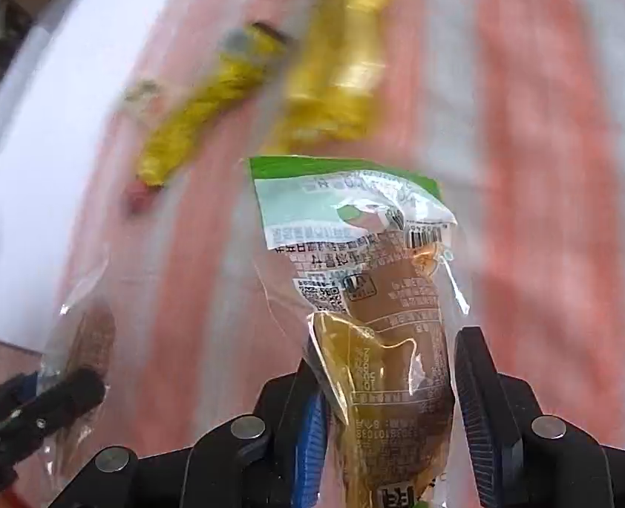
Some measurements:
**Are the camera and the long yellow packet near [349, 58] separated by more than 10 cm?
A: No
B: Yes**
B: Yes

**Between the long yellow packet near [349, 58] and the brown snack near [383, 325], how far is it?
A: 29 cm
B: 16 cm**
B: 16 cm

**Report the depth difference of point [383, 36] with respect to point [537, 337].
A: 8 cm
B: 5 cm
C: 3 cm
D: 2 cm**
A: 8 cm

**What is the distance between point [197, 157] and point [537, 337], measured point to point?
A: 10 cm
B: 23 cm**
B: 23 cm

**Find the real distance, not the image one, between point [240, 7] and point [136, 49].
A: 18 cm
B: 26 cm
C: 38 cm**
A: 18 cm

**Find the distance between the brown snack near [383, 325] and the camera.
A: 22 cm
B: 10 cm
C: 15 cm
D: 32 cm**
B: 10 cm

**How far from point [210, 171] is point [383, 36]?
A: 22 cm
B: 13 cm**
B: 13 cm

